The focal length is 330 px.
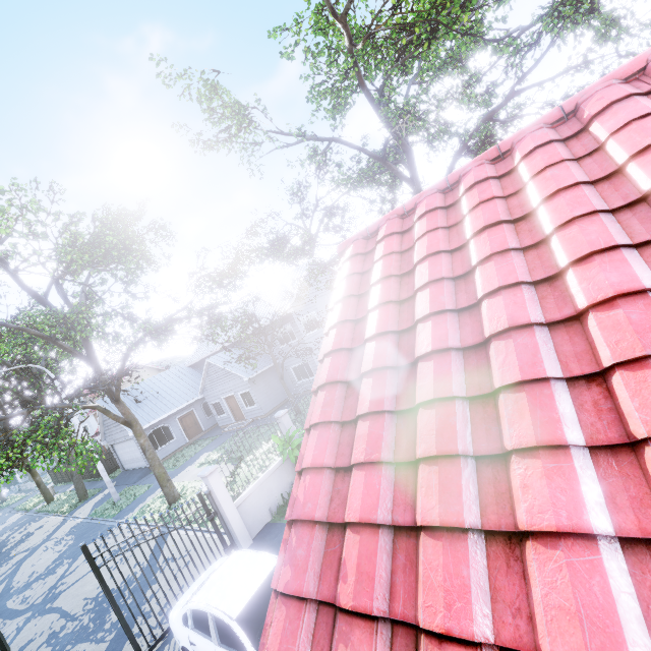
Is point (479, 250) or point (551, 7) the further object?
point (551, 7)

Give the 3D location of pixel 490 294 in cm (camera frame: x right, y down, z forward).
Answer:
(123, -23, 243)

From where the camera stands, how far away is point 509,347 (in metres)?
2.08

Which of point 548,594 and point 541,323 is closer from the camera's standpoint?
point 548,594

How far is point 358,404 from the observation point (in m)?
2.74

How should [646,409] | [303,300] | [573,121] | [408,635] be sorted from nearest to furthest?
[646,409]
[408,635]
[573,121]
[303,300]

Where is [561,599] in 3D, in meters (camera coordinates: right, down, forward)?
(0.96, 1.11, 1.32)

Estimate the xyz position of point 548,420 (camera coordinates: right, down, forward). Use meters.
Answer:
(1.17, 0.50, 1.71)

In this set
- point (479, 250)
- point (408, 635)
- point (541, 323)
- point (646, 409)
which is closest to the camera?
point (646, 409)

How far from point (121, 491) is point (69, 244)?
17.4 m

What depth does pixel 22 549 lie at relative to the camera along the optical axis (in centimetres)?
2041

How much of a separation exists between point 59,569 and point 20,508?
1380 inches

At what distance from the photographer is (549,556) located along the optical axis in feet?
4.68

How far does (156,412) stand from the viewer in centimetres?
2556

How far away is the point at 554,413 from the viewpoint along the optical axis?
1.72m

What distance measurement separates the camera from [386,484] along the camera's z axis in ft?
7.14

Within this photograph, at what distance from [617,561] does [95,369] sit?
16130 millimetres

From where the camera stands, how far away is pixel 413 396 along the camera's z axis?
246 centimetres

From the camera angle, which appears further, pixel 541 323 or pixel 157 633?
pixel 157 633

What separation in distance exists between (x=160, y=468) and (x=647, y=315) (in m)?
18.2

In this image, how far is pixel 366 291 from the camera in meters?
3.70

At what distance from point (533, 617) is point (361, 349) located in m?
2.15

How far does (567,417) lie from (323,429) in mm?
1762
